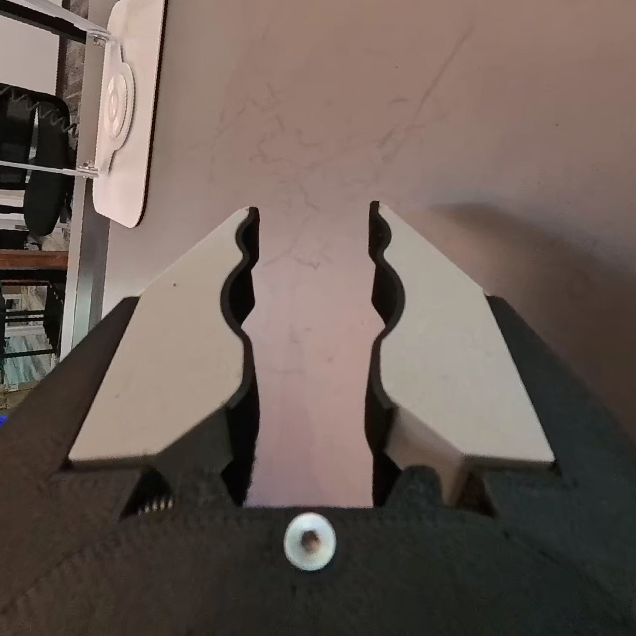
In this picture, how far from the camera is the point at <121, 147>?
390 millimetres
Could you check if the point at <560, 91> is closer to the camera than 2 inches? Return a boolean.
False
